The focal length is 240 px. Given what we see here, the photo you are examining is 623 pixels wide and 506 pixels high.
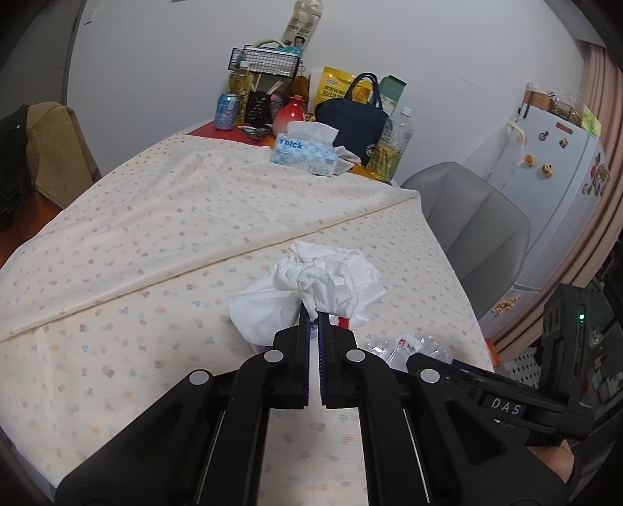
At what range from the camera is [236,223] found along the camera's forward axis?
1.023 ft

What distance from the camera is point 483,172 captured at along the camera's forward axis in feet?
3.343

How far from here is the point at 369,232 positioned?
40.3 centimetres

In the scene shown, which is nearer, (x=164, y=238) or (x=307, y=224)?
(x=164, y=238)

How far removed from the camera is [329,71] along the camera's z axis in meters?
0.678

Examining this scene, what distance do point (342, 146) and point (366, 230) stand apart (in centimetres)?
37.1

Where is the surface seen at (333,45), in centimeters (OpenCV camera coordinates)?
(9.1, -84.5, 72.2)

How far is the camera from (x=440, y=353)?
7.41 inches

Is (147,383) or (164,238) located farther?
(164,238)

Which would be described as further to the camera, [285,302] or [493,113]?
[493,113]

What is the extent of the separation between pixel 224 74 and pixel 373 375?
44.66 inches

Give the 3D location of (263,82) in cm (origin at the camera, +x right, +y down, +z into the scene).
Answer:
(-17.8, -61.8, 71.6)

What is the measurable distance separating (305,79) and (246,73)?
0.908 feet

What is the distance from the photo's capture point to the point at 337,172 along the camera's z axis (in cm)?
57.3

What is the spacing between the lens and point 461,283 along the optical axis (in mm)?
638

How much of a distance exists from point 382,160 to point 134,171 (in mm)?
623

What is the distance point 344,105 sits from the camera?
0.623 m
